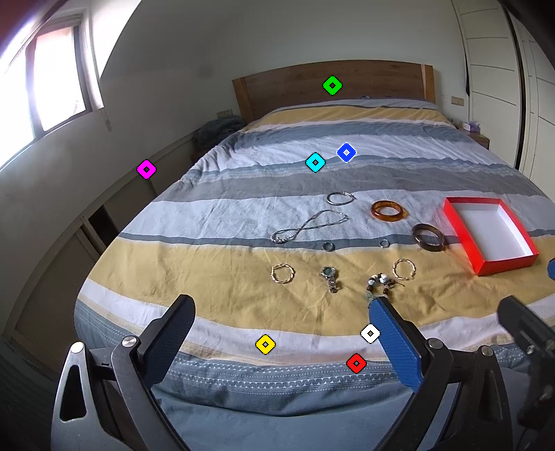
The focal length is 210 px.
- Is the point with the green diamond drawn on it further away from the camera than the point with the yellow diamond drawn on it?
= Yes
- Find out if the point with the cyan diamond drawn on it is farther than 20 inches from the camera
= Yes
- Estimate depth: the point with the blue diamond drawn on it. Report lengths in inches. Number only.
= 29.9
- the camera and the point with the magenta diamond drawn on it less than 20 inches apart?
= No
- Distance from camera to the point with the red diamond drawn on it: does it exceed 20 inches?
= No
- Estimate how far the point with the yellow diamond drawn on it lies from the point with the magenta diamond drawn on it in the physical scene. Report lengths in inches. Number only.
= 60.8
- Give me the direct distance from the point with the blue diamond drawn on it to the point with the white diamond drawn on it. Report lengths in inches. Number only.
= 27.3
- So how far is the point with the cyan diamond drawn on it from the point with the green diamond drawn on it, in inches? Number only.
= 51.6
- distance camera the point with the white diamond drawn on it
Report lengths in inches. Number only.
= 9.9
